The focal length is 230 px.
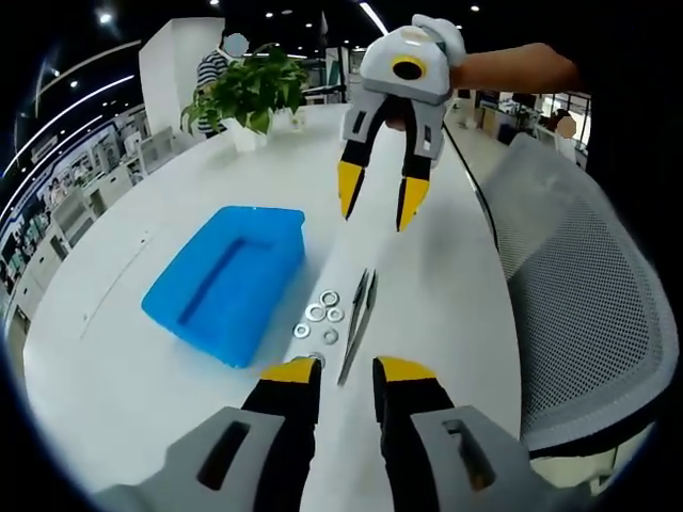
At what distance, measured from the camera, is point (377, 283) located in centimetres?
23.0

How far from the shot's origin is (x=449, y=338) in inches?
7.06

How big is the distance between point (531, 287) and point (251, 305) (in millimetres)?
310

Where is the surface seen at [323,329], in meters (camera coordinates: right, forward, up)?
(-0.020, 0.194, -0.064)

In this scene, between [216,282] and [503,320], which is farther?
[216,282]

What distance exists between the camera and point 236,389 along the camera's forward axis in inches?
5.87

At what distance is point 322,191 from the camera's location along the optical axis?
0.374 metres

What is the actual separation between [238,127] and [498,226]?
72.3 centimetres

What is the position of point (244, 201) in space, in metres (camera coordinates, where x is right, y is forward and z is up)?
(-0.183, 0.369, 0.102)

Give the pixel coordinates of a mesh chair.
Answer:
[582, 303]

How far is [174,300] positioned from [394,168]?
1.484ft

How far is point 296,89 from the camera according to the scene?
0.489 m

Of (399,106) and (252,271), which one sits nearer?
(399,106)

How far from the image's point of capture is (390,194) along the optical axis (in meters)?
0.360

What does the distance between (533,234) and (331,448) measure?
14.58 inches

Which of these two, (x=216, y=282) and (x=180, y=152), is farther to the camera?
(x=180, y=152)

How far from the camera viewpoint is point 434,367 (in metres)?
0.162

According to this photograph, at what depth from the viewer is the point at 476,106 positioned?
367.6cm
